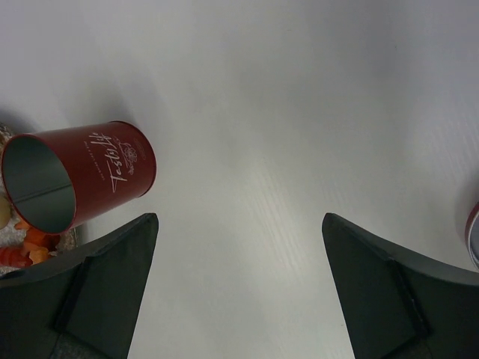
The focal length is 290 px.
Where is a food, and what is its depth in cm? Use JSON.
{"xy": [5, 211], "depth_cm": 38.7}
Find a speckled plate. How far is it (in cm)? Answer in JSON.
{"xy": [10, 235], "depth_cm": 42.2}
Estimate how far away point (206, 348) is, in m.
0.352
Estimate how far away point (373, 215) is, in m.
0.240
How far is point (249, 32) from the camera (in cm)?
23.4
